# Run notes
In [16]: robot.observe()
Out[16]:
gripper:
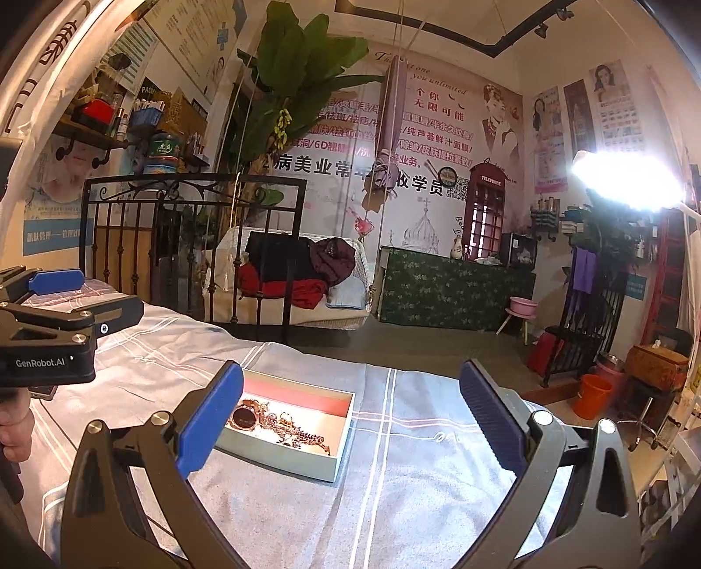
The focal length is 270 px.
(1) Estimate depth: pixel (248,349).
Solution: ~60 centimeters
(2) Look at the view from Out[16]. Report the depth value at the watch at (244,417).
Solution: ~34 centimeters
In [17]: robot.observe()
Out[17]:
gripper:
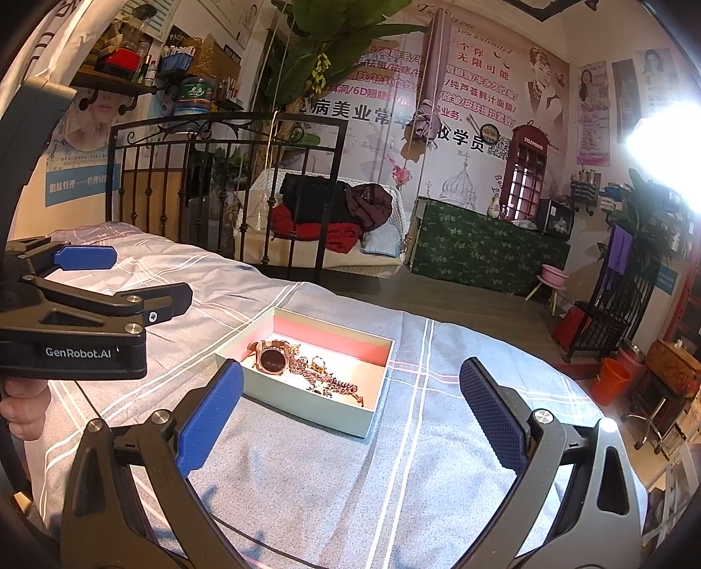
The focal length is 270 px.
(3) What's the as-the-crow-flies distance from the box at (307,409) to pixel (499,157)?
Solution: ~324 centimeters
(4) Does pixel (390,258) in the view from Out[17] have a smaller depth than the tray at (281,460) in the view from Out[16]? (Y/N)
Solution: N
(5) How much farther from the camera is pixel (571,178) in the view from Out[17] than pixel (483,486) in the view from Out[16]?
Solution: 204 centimeters
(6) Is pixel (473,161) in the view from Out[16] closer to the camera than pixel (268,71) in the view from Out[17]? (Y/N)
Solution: N
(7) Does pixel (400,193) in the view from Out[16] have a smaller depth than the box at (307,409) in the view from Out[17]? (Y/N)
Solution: N
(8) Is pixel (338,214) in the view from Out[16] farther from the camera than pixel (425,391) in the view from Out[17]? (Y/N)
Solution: Y
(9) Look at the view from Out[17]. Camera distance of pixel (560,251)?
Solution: ~240 centimeters
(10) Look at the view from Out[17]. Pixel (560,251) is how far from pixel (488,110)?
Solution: ~182 centimeters
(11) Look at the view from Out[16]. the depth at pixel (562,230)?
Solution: ~219 centimeters
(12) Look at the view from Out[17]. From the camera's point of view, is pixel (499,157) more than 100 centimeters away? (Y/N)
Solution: Y
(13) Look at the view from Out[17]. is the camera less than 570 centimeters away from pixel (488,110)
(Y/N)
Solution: Y
